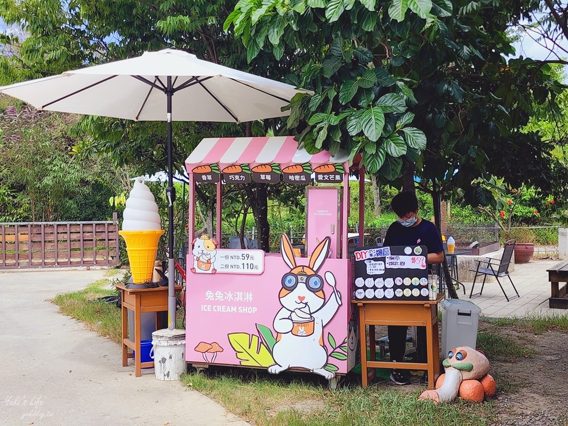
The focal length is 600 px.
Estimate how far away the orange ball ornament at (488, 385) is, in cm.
460.5
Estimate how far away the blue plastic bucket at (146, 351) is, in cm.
555.9
